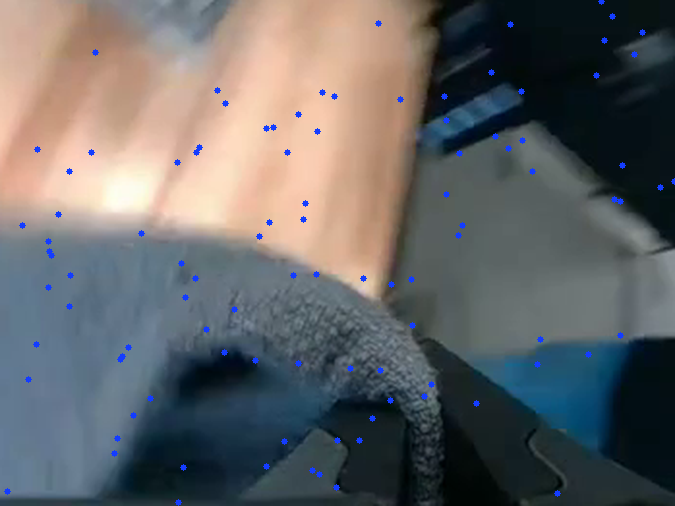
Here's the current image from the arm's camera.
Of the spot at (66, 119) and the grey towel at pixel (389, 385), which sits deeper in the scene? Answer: The spot at (66, 119).
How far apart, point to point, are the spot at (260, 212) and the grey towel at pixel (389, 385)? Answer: 50.3 cm.
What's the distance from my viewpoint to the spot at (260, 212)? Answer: 57.4 cm.
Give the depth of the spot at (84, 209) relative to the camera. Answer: 47.0 cm.
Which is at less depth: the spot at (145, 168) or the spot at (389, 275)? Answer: The spot at (145, 168).
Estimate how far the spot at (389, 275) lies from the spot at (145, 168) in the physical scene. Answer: 28.0 cm.
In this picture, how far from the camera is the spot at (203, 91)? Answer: 57.1 cm.
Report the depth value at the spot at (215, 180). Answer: 55.3 cm.
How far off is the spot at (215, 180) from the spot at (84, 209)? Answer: 12.1 cm.
